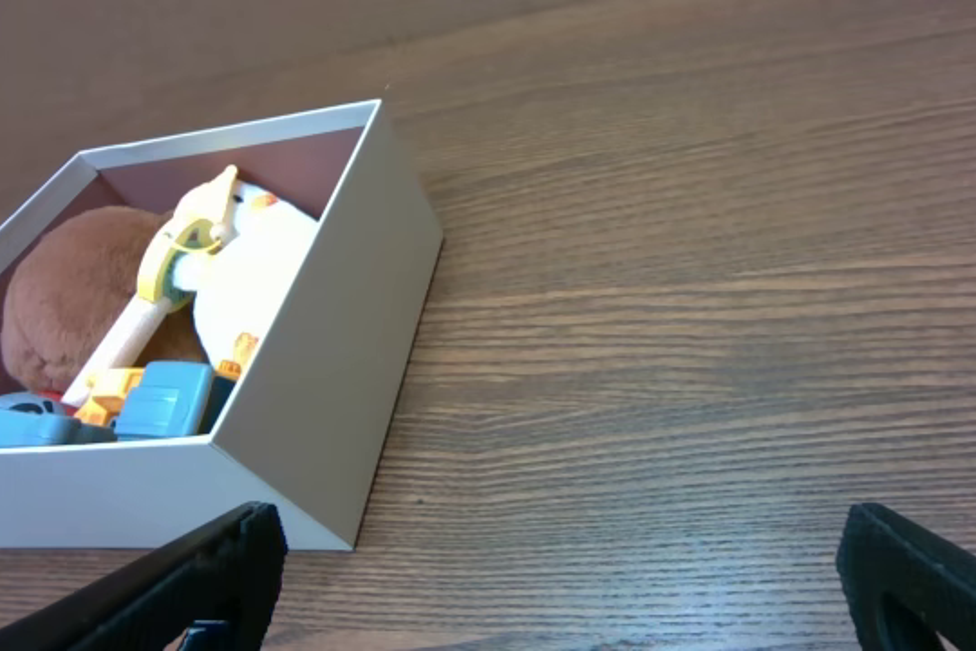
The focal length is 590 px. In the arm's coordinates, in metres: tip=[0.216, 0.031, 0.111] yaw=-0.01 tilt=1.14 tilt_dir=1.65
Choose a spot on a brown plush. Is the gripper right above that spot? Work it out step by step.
Brown plush: pixel (75, 277)
Where the gripper would land: below the picture
Gap right in the picture ≈ -0.238 m
Gap up in the picture ≈ 0.154 m
Picture right, in the arm's axes = (cos(yaw), sin(yaw)) = (cos(-0.01), sin(-0.01)) = (1.000, -0.010)
Picture up, in the arm's axes = (-sin(yaw), cos(yaw)) = (0.010, 1.000)
Move = gap right × picture right + gap up × picture up = -0.238 × (1.000, -0.010) + 0.154 × (0.010, 1.000) = (-0.236, 0.156) m
Goal = tip + move = (0.216, 0.031) + (-0.236, 0.156) = (-0.020, 0.187) m
Length of the move = √((-0.236)² + 0.156²) = 0.283 m
Lined up (within 0.02 m)? 0.283 ≥ 0.02, so no
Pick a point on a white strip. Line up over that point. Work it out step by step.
White strip: pixel (347, 116)
Where the gripper would land: below the picture
Gap right in the picture ≈ -0.118 m
Gap up in the picture ≈ 0.240 m
Picture right, in the arm's axes = (cos(yaw), sin(yaw)) = (cos(-0.01), sin(-0.01)) = (1.000, -0.010)
Picture up, in the arm's axes = (-sin(yaw), cos(yaw)) = (0.010, 1.000)
Move = gap right × picture right + gap up × picture up = -0.118 × (1.000, -0.010) + 0.240 × (0.010, 1.000) = (-0.116, 0.241) m
Goal = tip + move = (0.216, 0.031) + (-0.116, 0.241) = (0.100, 0.272) m
Length of the move = √((-0.116)² + 0.241²) = 0.267 m
Lined up before the move (within 0.02 m)? 0.267 ≥ 0.02, so no
